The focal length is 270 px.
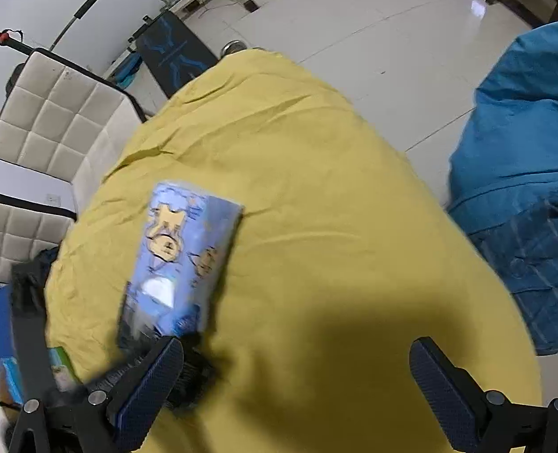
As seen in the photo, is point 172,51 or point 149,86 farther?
point 149,86

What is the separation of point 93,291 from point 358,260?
0.271 m

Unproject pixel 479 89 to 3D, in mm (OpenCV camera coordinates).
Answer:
(368, -274, 370)

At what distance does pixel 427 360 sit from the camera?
8.2 centimetres

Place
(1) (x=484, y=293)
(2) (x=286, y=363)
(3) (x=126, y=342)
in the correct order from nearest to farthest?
(1) (x=484, y=293)
(2) (x=286, y=363)
(3) (x=126, y=342)

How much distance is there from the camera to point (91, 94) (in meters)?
0.652

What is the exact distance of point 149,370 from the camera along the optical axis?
7.7cm

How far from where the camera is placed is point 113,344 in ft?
0.759

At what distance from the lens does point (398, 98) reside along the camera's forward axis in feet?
2.776

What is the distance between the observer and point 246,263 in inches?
6.88

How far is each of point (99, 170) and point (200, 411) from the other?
33.19 inches

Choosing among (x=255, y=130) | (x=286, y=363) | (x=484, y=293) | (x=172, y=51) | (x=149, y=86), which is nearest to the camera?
(x=484, y=293)

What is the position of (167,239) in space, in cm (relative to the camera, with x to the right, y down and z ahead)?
(-7.3, 0.7, 17.0)

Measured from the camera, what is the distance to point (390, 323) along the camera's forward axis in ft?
0.459

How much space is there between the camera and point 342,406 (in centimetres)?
14.3

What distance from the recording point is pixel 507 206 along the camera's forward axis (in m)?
0.323

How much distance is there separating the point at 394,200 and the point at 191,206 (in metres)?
0.121

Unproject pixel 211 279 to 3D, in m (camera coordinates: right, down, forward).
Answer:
(-0.044, 0.033, 0.170)

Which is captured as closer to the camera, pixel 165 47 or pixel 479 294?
pixel 479 294

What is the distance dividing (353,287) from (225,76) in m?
0.197

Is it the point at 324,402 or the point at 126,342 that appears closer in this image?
the point at 324,402

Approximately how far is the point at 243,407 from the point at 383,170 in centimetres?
18.8

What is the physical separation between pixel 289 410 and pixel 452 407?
5.03 inches
